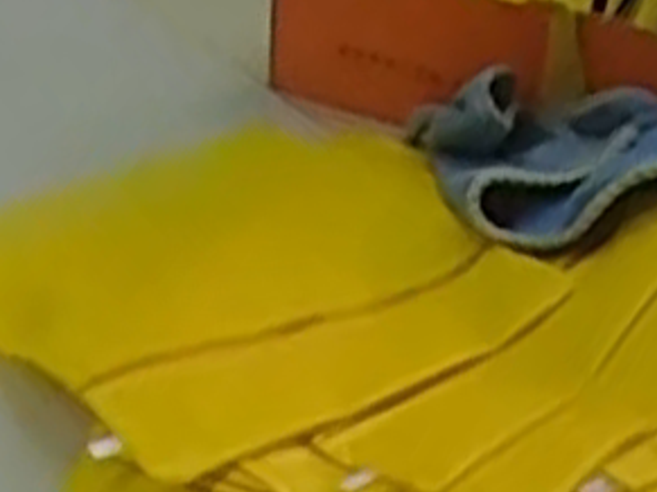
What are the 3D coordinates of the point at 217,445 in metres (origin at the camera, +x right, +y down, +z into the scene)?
(-0.050, 0.091, 0.750)

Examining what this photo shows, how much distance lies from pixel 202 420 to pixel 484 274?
0.680 ft

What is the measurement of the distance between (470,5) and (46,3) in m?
0.319

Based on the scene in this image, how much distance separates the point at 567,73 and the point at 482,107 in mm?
74

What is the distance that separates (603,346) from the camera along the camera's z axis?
2.746ft

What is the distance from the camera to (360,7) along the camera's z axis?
1.057 metres

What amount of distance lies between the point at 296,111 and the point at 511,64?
0.157 meters

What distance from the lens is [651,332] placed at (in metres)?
0.837

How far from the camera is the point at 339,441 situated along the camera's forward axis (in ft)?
2.507

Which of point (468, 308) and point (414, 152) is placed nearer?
point (468, 308)

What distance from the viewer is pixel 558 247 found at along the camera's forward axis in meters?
0.890

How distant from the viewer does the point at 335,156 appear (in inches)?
39.91

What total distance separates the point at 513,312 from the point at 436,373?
5.6 cm

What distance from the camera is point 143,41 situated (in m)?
1.135

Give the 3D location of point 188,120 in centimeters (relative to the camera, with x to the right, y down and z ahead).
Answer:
(-9.4, -8.4, 111.1)

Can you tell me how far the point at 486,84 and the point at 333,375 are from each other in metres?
0.238

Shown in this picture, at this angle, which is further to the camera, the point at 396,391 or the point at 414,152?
the point at 414,152

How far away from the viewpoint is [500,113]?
38.25 inches

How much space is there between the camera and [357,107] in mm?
1122

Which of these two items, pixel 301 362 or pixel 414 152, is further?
pixel 414 152

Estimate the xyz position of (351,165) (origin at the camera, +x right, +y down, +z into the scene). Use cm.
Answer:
(1.4, -4.9, 100.2)
